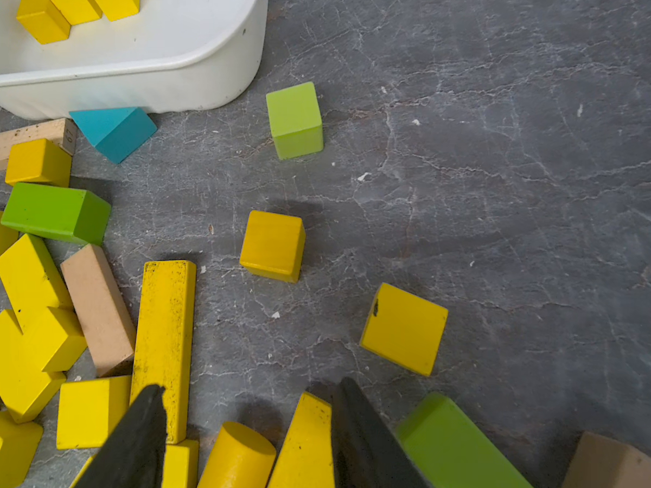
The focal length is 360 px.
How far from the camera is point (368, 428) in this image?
84 millimetres

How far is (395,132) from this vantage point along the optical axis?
0.24 meters

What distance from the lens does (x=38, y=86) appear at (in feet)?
0.64

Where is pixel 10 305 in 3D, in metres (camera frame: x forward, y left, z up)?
(0.219, 0.220, -0.042)

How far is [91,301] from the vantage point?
0.20 meters

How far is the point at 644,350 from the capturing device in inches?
8.42

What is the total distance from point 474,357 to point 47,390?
240mm

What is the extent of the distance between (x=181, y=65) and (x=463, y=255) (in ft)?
0.61

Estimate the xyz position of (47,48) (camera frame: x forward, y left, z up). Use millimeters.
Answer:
(269, 249, 164)

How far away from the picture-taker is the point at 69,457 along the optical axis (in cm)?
19.8

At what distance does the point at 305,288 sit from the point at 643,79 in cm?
22.4

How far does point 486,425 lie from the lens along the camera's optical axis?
0.21 metres

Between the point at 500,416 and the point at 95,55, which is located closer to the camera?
the point at 500,416

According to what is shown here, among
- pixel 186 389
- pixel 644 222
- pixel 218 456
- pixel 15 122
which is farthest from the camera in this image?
pixel 15 122

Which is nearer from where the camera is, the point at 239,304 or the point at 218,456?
the point at 218,456

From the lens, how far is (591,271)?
22.2cm

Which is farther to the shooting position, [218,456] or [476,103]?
[476,103]

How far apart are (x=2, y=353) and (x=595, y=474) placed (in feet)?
1.00

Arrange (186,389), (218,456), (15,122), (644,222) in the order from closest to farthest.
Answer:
(218,456) → (186,389) → (644,222) → (15,122)

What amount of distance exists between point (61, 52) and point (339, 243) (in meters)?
0.29

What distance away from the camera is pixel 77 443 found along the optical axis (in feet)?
0.57

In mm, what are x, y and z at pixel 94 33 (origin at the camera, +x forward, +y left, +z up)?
(270, 201, 173)

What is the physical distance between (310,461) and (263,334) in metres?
0.06
